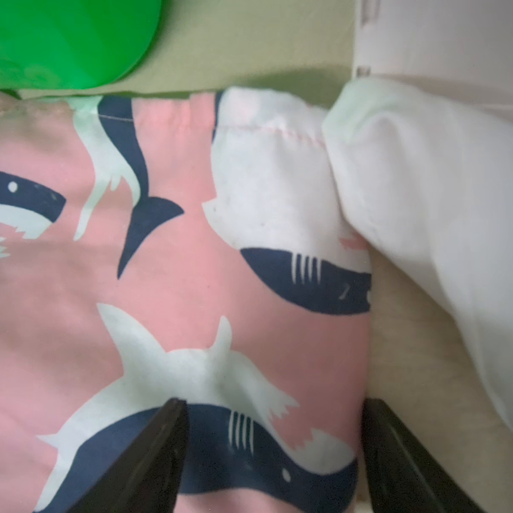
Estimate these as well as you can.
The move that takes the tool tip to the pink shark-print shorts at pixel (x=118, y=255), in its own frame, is 2.6 inches to the left, 1.4 inches up and 1.7 inches forward.
